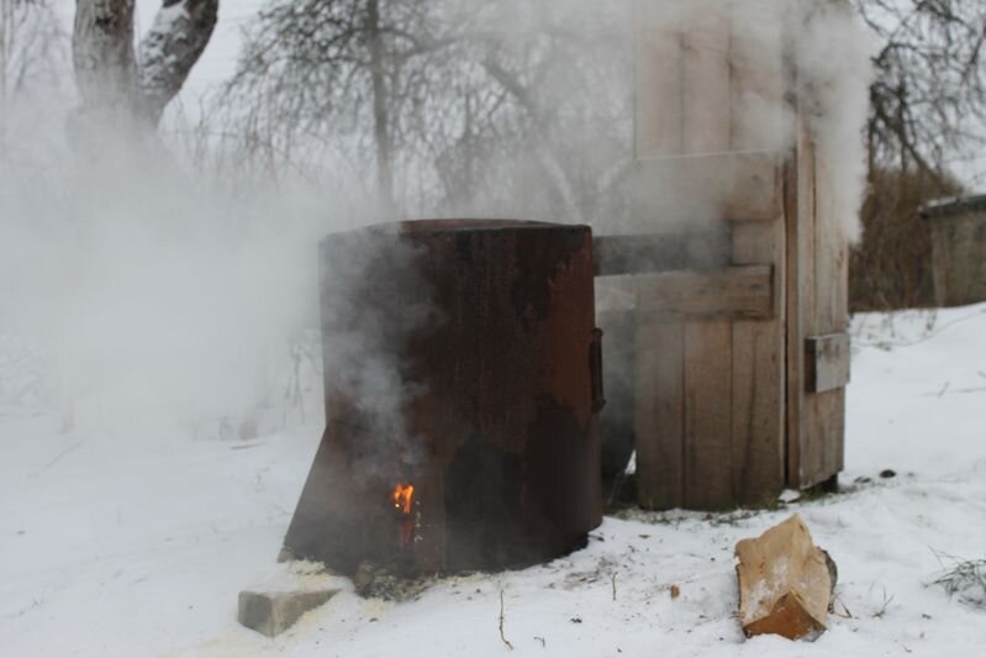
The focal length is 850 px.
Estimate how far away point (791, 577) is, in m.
1.88
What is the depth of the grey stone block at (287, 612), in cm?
212.7
